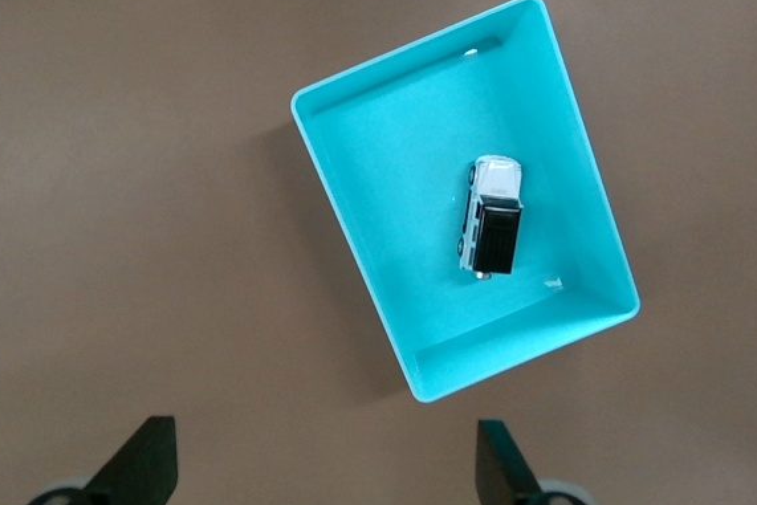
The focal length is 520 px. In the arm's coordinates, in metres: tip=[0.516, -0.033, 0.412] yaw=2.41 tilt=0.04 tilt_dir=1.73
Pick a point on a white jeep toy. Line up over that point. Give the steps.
White jeep toy: at (491, 232)
Where the gripper would land: (338, 244)
Gap right in the image ≈ 0.159 m
Gap up in the image ≈ 0.016 m
Image right, in the arm's axes = (cos(yaw), sin(yaw)) = (cos(2.41), sin(2.41)) = (-0.744, 0.668)
Image up, in the arm's axes = (-sin(yaw), cos(yaw)) = (-0.668, -0.744)
Move = gap right · image right + gap up · image up = 0.159 · (-0.744, 0.668) + 0.016 · (-0.668, -0.744) = (-0.129, 0.094) m
Target = tip + move = (0.516, -0.033) + (-0.129, 0.094) = (0.387, 0.061) m
Distance to move = √((-0.129)² + 0.094²) = 0.160 m
Lined up before moving (within 0.02 m)? 0.160 ≥ 0.02, so no
